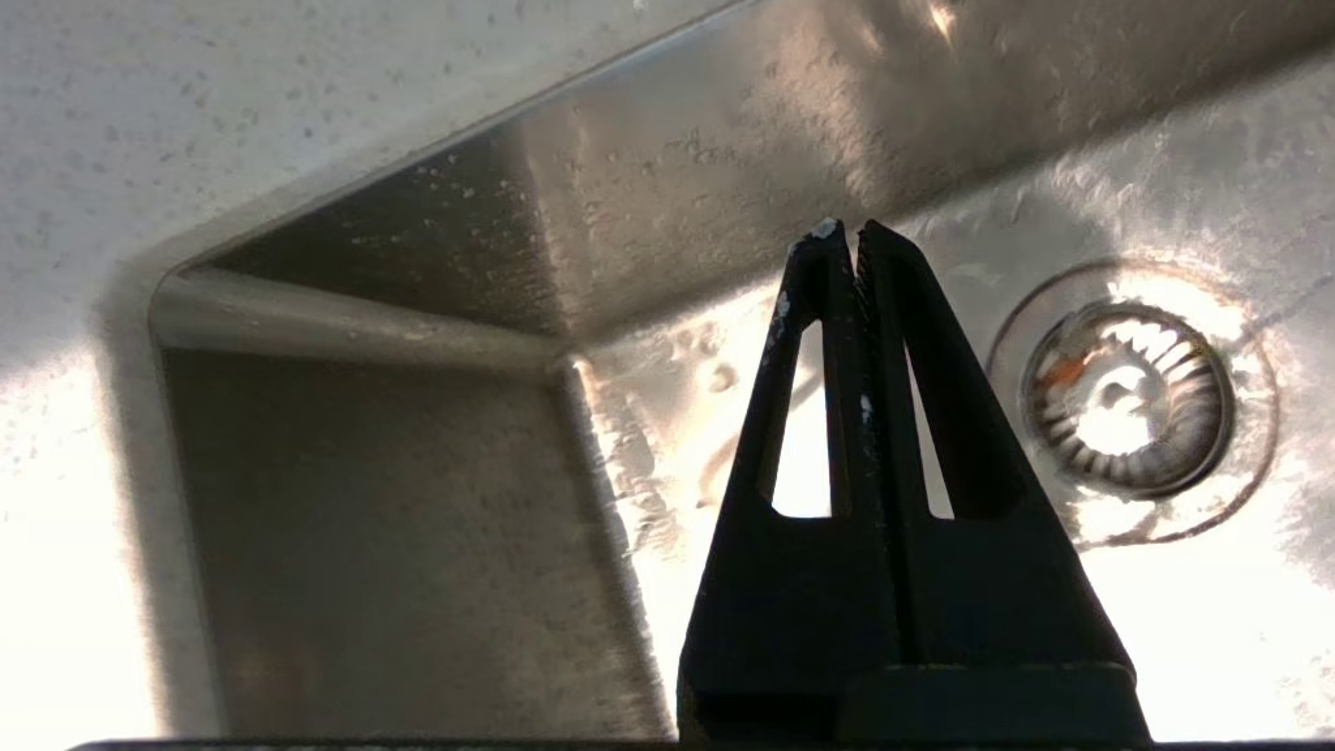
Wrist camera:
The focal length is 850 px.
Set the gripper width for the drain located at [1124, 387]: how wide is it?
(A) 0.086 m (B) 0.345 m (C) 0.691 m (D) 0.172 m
A
